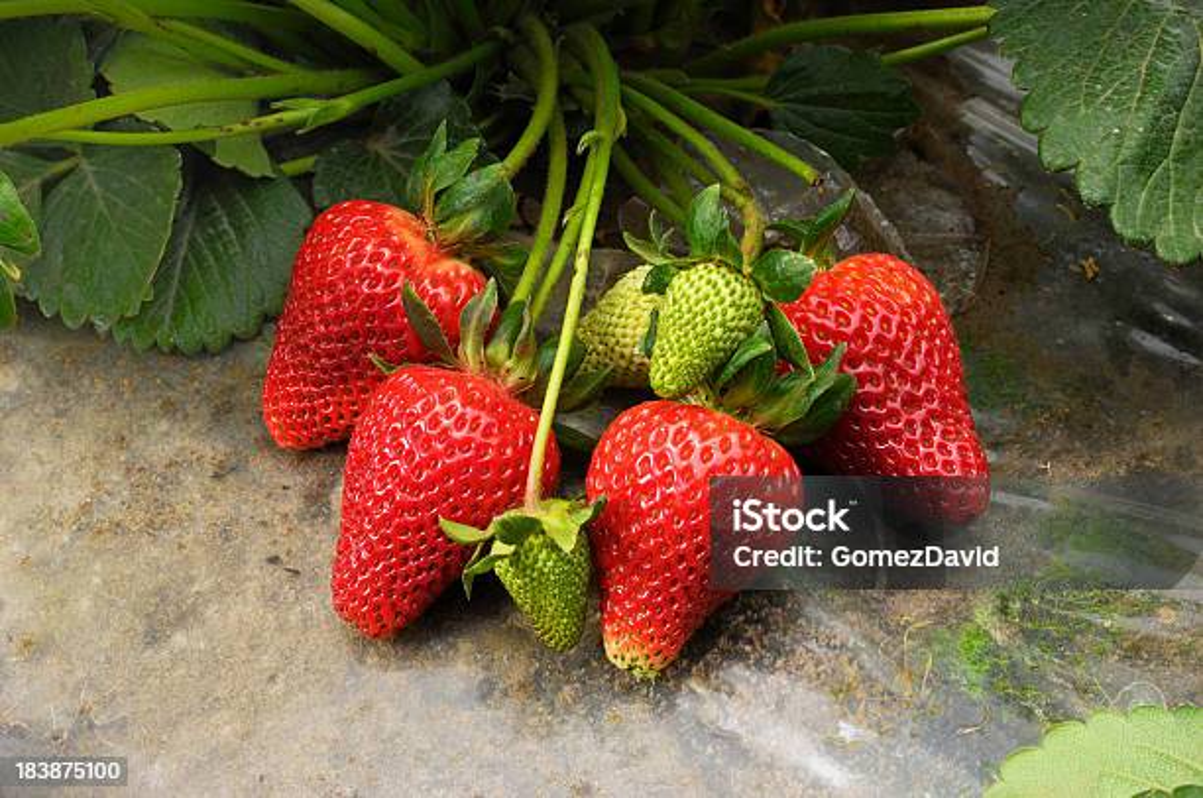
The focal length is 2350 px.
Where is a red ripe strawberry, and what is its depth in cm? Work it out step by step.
Location: (423, 486)
Endpoints: (352, 624), (486, 376)
Apparent size = √((486 - 352)² + (624 - 376)²) = 282 px
Actual size ≈ 4.7 cm
Distance = focal length · actual size / apparent size = 2350 · 4.7 / 282 = 39.2 cm
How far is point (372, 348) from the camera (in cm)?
42.8
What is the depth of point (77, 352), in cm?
47.3
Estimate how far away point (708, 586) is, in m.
0.394
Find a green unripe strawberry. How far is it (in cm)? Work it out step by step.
Location: (537, 563)
Endpoints: (500, 515), (582, 629)
Apparent size = √((582 - 500)² + (629 - 515)²) = 140 px
Actual size ≈ 2.3 cm
Distance = focal length · actual size / apparent size = 2350 · 2.3 / 140 = 38.6 cm
